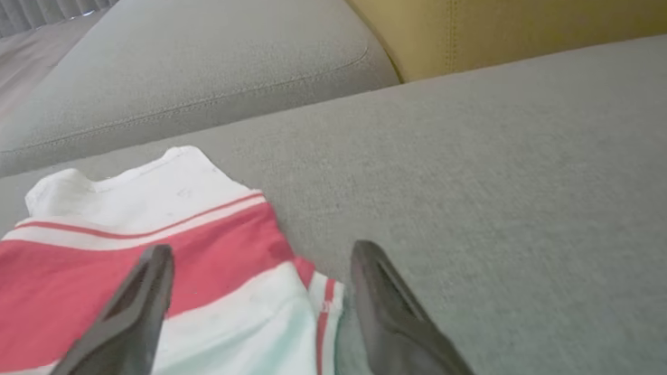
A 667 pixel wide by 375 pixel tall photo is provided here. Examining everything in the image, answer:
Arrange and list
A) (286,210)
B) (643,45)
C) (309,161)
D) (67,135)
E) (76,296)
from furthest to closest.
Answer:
(67,135) → (643,45) → (309,161) → (286,210) → (76,296)

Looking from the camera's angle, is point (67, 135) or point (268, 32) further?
point (268, 32)

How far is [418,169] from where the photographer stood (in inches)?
10.03

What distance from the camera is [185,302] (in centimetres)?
18.4

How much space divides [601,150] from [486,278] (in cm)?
11.2

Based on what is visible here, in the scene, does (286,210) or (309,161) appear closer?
(286,210)

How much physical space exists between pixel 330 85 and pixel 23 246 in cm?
39.6

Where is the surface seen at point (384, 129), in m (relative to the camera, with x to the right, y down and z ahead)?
(0.032, -0.037, 0.302)

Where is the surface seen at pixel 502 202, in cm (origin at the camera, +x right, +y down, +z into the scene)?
(7.7, 0.8, 22.3)

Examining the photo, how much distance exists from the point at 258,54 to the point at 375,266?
51.0 centimetres

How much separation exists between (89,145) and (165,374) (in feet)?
1.485

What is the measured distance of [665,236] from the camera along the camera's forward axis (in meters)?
0.198

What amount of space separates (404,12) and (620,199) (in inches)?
15.61

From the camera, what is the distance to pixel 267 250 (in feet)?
0.636

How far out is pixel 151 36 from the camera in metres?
0.669

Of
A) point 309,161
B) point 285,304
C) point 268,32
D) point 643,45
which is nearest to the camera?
point 285,304

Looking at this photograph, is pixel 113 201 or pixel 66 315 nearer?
pixel 66 315

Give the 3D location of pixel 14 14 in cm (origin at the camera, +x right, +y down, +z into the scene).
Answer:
(-245.5, -136.7, 316.2)

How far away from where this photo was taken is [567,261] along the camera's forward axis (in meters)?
0.191

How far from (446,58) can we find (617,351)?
40.6 cm

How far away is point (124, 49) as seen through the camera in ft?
2.156

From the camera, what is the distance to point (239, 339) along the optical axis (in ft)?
0.534

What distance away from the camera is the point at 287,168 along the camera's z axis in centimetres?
27.4
